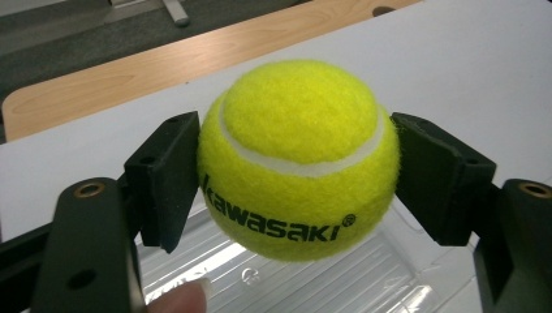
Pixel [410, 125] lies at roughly ten centimetres from the camera.
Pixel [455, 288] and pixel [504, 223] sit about twenty-two centimetres from each other.
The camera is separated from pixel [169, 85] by thirty-six centimetres.
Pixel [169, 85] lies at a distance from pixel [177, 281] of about twenty-four centimetres.
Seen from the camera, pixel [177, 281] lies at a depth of twenty-three centimetres.
